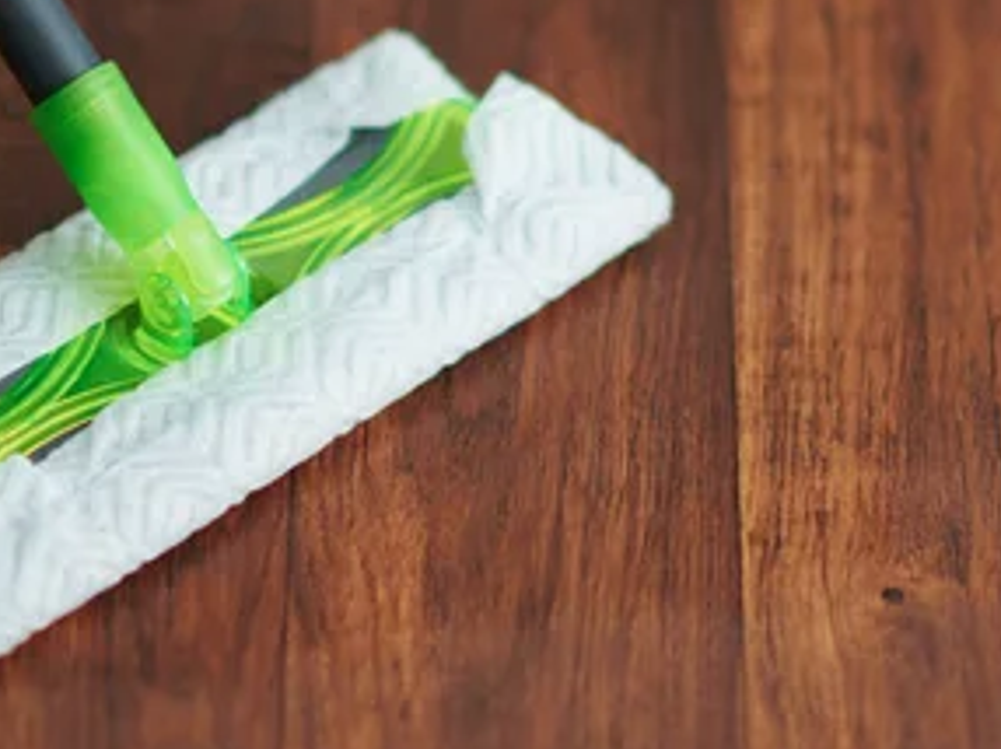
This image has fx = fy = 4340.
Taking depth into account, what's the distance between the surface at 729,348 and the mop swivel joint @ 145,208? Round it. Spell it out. Seventeen centimetres
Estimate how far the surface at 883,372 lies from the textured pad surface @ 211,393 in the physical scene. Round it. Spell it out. Nineteen centimetres
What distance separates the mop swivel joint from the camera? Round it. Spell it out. One hundred sixteen centimetres
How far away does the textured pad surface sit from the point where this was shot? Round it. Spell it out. One hundred sixteen centimetres
